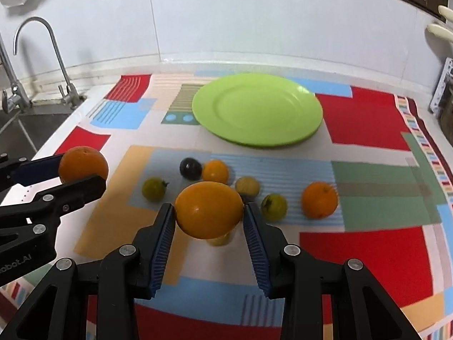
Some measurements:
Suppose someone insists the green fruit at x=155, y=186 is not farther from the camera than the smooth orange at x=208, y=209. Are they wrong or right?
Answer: Wrong.
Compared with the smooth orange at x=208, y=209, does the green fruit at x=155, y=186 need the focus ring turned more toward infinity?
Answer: Yes.
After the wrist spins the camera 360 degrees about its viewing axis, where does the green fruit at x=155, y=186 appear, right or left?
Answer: Left.
